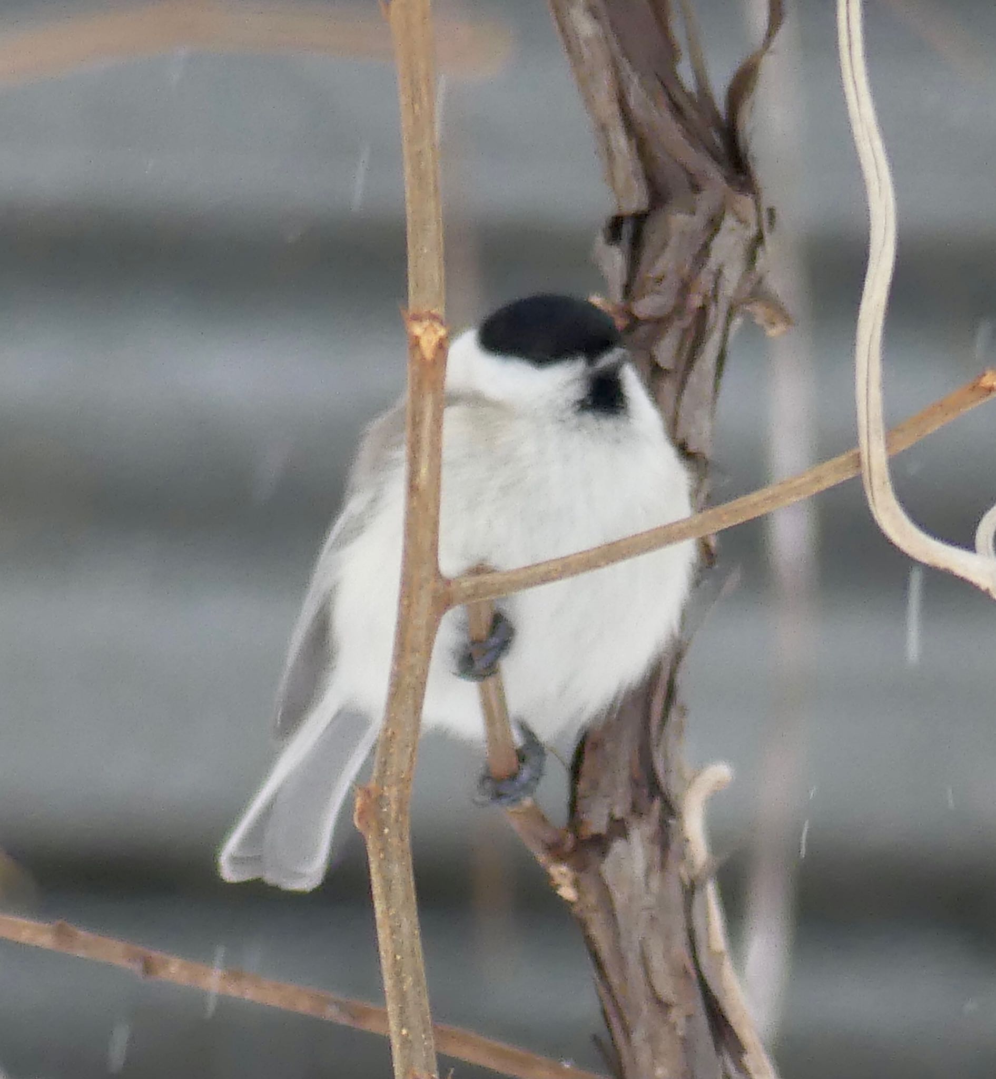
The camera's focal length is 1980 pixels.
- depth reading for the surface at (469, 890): 418 mm.
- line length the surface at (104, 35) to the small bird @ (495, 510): 102 mm.
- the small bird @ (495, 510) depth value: 328 mm.
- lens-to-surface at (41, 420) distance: 409 mm.
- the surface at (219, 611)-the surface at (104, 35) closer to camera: The surface at (104, 35).
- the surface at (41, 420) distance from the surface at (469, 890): 133 mm.
